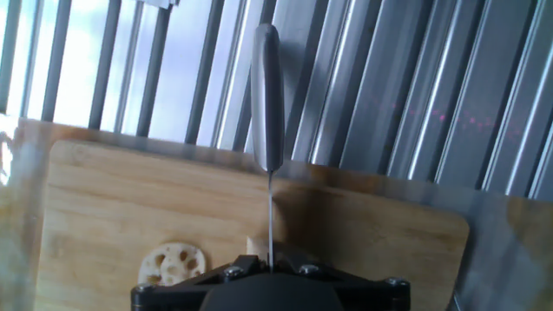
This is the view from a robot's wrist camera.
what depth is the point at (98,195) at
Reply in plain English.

The depth of the point at (98,195) is 10.6 in.

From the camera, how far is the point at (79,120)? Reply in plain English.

In camera coordinates, the point at (79,120) has a depth of 11.5 in.

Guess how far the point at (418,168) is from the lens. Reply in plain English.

The camera is separated from the point at (418,168) by 11.0 in.

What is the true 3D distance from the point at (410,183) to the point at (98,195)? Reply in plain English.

A straight line from the point at (410,183) to the point at (98,195) would be 8.5 in long.

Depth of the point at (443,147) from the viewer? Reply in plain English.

From where the picture was taken, the point at (443,147) is about 10.9 in away.

